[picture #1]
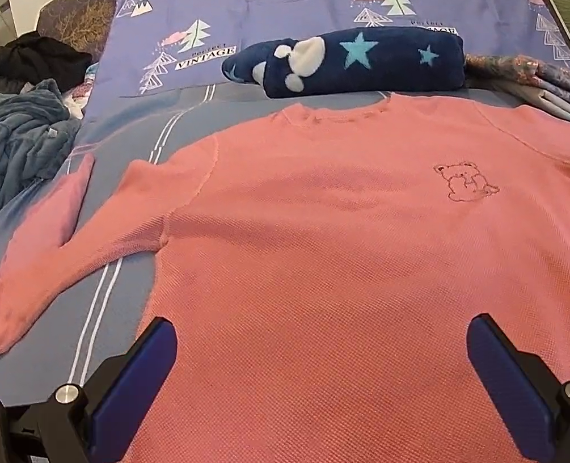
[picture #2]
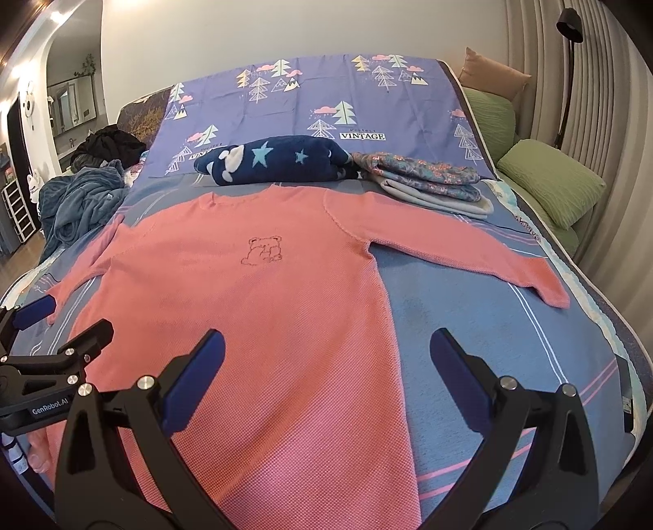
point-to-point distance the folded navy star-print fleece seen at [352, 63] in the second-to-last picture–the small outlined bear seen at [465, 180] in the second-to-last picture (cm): 25
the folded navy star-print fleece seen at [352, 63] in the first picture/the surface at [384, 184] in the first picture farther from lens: folded navy star-print fleece seen at [352, 63] in the first picture
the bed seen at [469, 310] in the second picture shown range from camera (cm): 22
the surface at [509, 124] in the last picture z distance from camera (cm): 92
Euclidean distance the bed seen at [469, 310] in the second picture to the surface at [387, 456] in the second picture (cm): 16
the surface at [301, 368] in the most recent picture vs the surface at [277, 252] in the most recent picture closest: surface at [301, 368] in the most recent picture
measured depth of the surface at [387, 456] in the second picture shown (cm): 12
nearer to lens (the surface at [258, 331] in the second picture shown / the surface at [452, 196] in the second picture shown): surface at [258, 331] in the second picture shown
